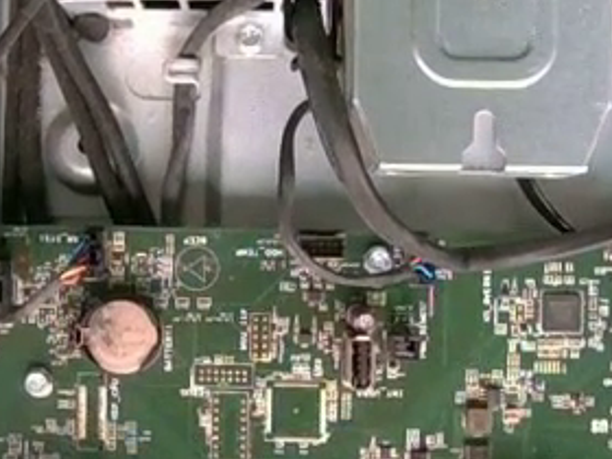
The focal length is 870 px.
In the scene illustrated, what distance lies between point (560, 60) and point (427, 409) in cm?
11.5

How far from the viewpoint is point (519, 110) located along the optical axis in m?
0.164

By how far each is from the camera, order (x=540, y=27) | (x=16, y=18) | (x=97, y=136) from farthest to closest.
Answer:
(x=97, y=136)
(x=16, y=18)
(x=540, y=27)

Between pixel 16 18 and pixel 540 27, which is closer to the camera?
pixel 540 27

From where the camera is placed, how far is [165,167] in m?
0.258

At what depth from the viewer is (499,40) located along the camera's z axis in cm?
16.4

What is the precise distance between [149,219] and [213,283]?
0.096 ft

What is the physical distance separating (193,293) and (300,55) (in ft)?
0.297

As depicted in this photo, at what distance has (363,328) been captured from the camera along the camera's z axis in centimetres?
23.4

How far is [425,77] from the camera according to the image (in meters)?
0.163

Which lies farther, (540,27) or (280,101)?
(280,101)

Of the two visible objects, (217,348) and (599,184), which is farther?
(599,184)

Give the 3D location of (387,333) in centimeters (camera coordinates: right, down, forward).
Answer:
(2.2, 2.9, 24.2)

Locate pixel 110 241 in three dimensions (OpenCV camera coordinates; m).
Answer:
(-0.055, 0.003, 0.240)

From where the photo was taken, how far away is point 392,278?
9.54 inches

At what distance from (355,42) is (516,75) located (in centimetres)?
3.1

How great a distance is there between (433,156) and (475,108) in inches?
0.47

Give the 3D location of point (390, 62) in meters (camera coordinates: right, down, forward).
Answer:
(0.015, -0.031, 0.163)

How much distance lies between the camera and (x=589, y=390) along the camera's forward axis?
0.808 ft

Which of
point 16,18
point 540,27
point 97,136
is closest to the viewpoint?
point 540,27

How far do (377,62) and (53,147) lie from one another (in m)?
0.128

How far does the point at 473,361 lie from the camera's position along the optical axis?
0.245 meters

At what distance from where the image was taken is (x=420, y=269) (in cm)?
23.4
